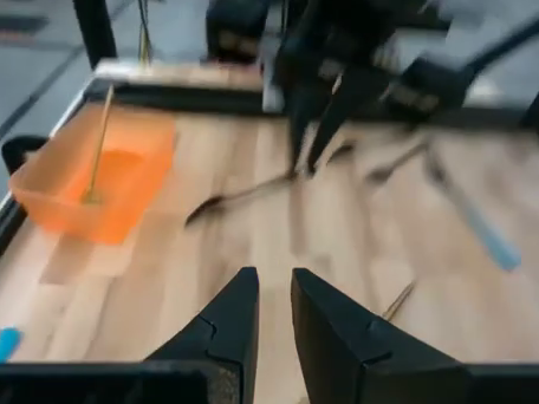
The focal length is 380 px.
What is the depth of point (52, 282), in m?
0.391
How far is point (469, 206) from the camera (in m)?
0.497
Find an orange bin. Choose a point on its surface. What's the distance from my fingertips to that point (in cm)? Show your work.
Where the fingertips would meet: at (276, 283), depth ≈ 11.0 cm
Orange bin: at (50, 183), depth ≈ 45.3 cm
Ahead = object depth - fingertip depth = 45.3 - 11.0 = 34.3 cm
Right of the fingertips ≈ -23.7 cm
Down from the fingertips ≈ -5.8 cm
Straight-line distance = sqrt(ahead^2 + right^2 + down^2) = sqrt(34.3^2 + (-23.7)^2 + (-5.8)^2) = 42.1 cm
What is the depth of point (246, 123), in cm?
61.6
